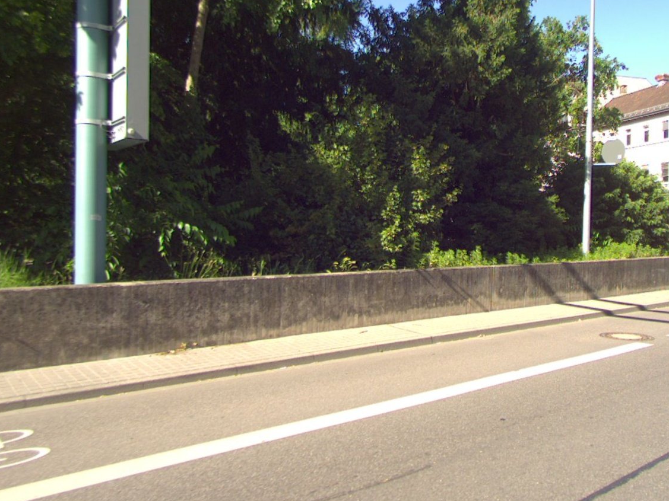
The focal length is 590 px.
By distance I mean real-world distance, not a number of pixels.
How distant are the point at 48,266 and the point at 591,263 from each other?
407 inches

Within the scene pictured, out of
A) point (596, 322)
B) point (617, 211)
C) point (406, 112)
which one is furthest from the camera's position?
point (617, 211)

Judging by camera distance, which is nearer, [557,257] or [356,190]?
[356,190]

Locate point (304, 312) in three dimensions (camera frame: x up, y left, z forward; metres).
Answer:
(-0.81, 0.40, 8.09)

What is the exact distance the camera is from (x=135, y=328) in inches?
266

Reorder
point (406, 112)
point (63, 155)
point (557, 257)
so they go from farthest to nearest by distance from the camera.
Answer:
point (63, 155), point (557, 257), point (406, 112)

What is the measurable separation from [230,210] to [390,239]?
293cm

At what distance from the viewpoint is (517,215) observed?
12.8 m

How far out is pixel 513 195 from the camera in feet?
43.2

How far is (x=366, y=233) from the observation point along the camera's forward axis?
10.1 m

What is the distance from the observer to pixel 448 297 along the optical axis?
32.2ft

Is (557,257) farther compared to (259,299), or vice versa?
(557,257)

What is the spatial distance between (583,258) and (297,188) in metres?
6.74

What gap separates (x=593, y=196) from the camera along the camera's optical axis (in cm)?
1370

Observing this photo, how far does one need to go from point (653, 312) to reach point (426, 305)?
504 cm

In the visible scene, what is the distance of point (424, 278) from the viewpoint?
9.43 meters

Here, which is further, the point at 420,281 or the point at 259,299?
the point at 420,281

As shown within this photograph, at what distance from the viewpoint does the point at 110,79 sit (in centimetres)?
695

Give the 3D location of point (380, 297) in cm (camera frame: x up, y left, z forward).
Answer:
(-69, -70, 889)

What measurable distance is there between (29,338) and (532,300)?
337 inches

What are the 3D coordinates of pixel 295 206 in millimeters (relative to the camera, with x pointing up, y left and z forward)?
(762, 673, 10456)

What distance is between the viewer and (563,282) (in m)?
11.8

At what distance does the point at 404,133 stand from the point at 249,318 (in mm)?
6551
